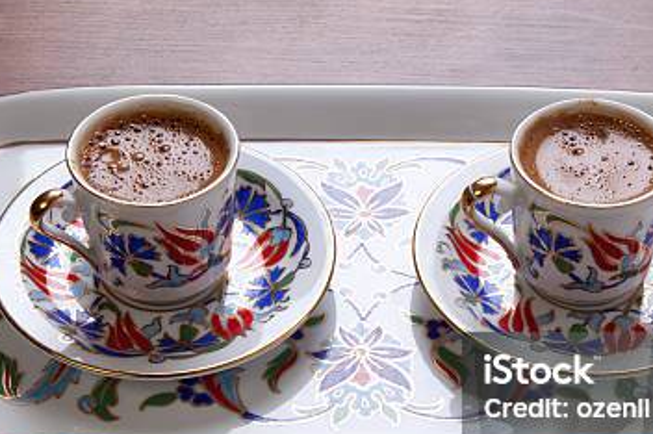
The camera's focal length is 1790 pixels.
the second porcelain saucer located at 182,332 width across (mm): 119
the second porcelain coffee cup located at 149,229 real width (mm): 67
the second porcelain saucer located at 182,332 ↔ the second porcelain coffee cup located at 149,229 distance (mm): 43
